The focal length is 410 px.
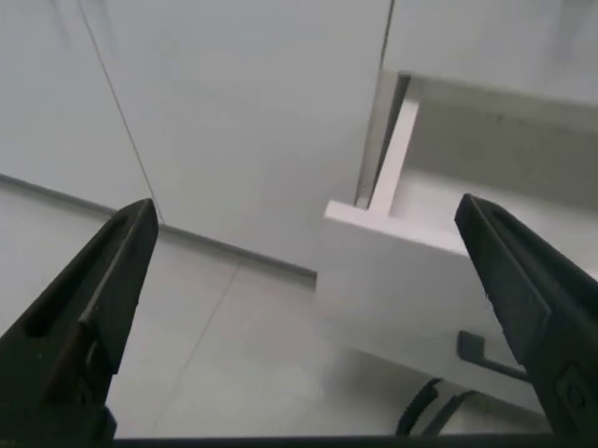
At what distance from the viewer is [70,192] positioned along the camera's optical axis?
2.677ft

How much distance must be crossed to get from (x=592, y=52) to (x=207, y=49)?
378 mm

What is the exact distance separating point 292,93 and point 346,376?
1.618 ft

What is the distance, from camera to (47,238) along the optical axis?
891 mm

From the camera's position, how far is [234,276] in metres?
0.85

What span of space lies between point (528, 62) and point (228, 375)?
24.83 inches

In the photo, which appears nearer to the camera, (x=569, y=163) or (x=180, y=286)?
(x=569, y=163)

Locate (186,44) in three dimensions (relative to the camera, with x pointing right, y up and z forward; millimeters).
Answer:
(-135, 213, 483)

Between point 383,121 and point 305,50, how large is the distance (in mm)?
117

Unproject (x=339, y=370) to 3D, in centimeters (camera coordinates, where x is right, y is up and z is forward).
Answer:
(6.8, -25.9, 73.7)

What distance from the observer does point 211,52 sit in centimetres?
48.1

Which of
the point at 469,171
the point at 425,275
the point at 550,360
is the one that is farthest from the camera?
the point at 469,171

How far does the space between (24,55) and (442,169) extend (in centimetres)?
62.3

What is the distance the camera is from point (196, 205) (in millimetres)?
705

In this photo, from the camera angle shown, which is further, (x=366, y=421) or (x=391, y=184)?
(x=366, y=421)

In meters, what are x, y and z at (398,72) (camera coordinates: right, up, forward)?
(0.100, 0.156, 0.436)

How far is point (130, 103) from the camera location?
1.914 feet

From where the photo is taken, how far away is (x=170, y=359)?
742mm

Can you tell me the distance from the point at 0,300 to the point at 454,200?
2.817ft

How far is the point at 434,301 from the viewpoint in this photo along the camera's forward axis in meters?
0.35

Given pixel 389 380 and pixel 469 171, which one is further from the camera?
pixel 389 380

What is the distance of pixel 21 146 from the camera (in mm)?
758

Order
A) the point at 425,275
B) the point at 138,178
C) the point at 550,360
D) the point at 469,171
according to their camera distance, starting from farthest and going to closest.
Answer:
the point at 138,178, the point at 469,171, the point at 425,275, the point at 550,360
